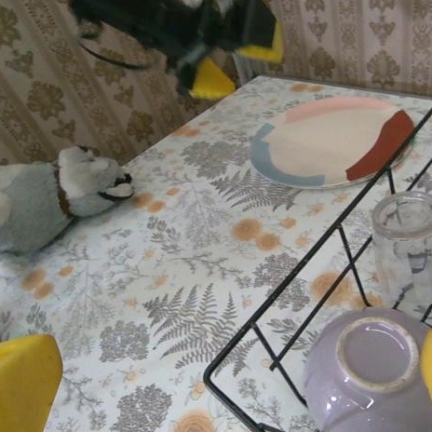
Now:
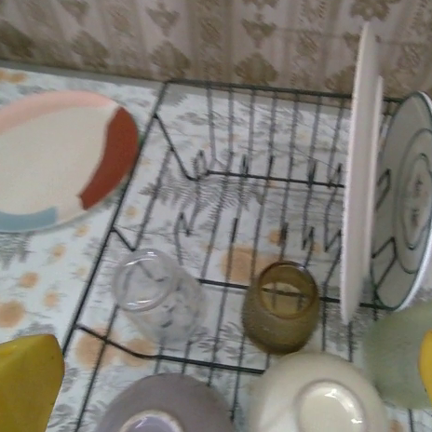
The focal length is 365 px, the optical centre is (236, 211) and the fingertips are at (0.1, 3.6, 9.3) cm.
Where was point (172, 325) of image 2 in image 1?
[422, 275]
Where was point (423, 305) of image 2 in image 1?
out of view
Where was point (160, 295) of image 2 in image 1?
[425, 223]
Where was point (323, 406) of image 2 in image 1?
out of view
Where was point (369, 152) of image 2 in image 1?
out of view
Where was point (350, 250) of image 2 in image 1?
out of view
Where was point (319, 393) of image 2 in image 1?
out of view
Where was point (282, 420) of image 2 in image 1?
out of view
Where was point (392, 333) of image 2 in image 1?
out of view
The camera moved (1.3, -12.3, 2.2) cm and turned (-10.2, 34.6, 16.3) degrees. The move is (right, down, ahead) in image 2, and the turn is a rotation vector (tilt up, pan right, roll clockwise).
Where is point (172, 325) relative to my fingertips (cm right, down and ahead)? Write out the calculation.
Same point in image 1: (422, 275)
Lens distortion: small
Corrected for the turn = (422, 275) rotated by (10.2, -34.6, -16.3) degrees = (189, 186)
Disparity in y = 186 - 325 = -139 px
Pixels from centre = 186 - 211 = -25 px
Depth = (focal length * move down - pixels from centre * move ahead) / disparity = (365 * (-12.3) - (-25) * 2.2) / (-139) = (-4489.5 - (-55)) / (-139) = -4434.5 / (-139) = 31.9 cm
Right of the camera = (x - centre x) * depth / focal length = (172 - 236) * 31.9 / 365 = -5.6 cm
Down from the camera = (y - centre y) * depth / focal length = (325 - 211) * 31.9 / 365 = 10.0 cm
Offset = (right, down, depth) - fingertips = (-5.6, 10.0, 31.9) - (0.1, 3.6, 9.3) = (-5.7, 6.4, 22.6) cm
Would the fingertips close on that exact spot? no
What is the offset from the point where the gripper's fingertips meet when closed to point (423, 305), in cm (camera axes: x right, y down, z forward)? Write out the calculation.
Same point in image 1: out of view, so can't triangulate
Depth: about 28.2 cm
Right of the camera: about 14.6 cm
Down from the camera: about 7.4 cm
Offset = (right, down, depth) - fingertips = (14.6, 7.4, 28.2) - (0.1, 3.6, 9.3) = (14.5, 3.8, 18.9) cm
Would the fingertips close on that exact spot? no
